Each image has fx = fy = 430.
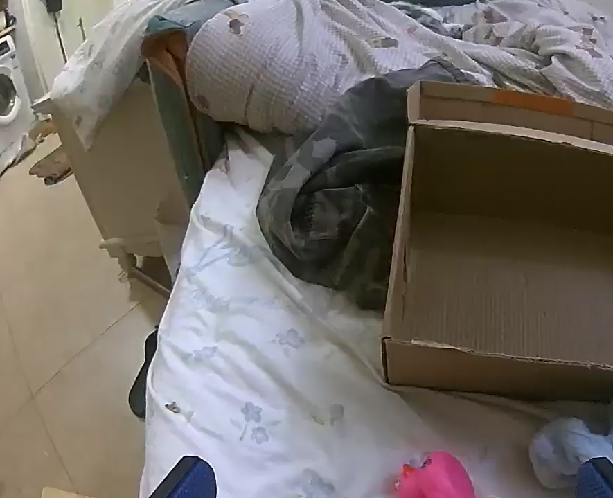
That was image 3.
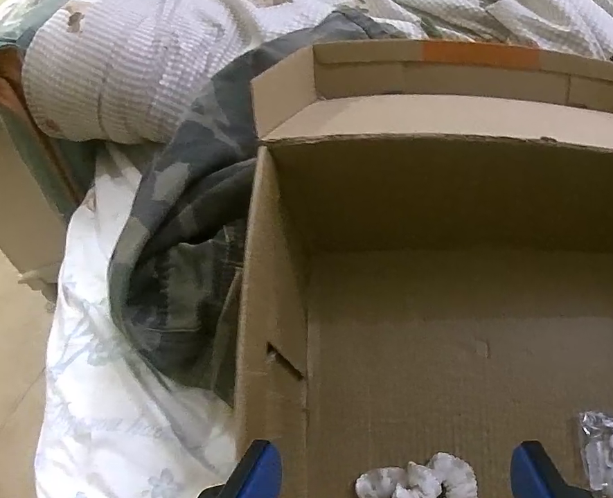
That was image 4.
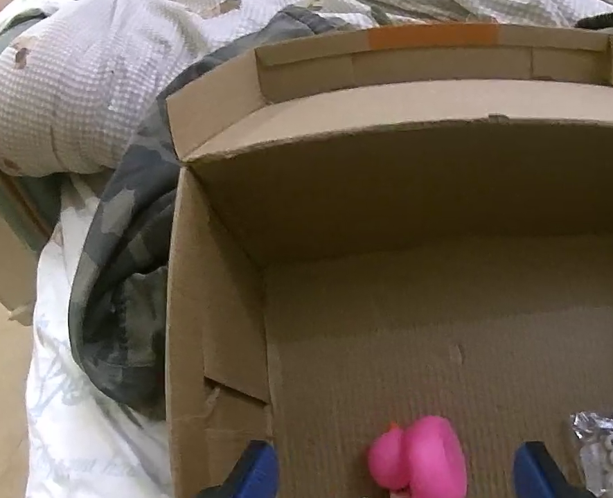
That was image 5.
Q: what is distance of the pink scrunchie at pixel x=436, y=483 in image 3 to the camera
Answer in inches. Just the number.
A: 8.1
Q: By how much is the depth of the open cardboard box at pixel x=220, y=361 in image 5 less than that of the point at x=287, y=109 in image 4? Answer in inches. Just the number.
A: 2.7
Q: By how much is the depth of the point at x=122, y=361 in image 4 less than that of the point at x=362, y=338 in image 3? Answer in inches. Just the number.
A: 2.2
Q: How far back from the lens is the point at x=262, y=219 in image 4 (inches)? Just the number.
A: 6.7
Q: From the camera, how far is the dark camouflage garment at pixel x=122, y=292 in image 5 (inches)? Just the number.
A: 10.1
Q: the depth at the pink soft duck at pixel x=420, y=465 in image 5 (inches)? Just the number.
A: 6.0
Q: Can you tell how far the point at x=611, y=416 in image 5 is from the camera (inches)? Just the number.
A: 6.7
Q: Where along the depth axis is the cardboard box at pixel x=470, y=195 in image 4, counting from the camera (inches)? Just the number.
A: 8.0
